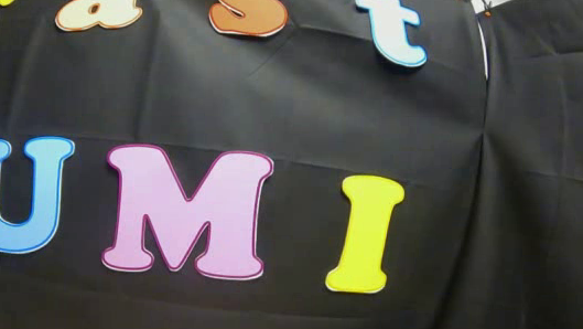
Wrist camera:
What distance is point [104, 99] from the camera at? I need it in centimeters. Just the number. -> 73.7
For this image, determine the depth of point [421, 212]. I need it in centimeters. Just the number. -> 84.9
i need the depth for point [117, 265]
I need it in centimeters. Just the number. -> 69.2
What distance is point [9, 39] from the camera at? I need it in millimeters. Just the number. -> 711
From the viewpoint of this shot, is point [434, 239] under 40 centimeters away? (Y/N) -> N
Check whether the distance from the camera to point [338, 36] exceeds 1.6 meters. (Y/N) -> N
